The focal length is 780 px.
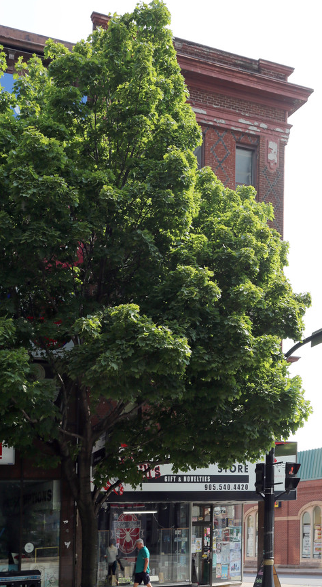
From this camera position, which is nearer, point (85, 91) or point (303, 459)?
point (85, 91)

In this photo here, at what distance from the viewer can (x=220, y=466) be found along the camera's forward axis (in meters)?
16.1

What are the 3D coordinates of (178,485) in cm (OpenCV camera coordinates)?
(47, 525, 2124)

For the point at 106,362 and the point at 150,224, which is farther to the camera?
the point at 150,224

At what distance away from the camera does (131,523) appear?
2088 cm

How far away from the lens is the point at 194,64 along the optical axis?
24.6 metres

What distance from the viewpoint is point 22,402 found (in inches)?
511

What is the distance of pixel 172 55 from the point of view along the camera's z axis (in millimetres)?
16273

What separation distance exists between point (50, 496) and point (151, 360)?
8489mm

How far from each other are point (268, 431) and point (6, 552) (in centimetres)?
782

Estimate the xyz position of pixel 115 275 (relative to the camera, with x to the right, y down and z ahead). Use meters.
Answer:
(-0.90, -0.37, 15.60)

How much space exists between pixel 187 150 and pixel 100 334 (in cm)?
444

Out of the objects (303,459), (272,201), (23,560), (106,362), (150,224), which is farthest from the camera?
(303,459)

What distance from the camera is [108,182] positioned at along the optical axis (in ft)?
47.3

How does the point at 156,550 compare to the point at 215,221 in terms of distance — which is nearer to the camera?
the point at 215,221

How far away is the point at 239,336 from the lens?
45.0 feet

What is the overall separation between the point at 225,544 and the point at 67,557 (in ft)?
18.5

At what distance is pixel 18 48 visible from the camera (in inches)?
853

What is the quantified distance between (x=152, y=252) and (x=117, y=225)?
89 centimetres

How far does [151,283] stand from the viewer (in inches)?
591

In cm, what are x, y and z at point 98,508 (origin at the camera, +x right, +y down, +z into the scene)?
(-132, 458, 1652)

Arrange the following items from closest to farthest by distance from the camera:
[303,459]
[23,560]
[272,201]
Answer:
[23,560] → [272,201] → [303,459]

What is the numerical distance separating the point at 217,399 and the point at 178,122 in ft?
18.7
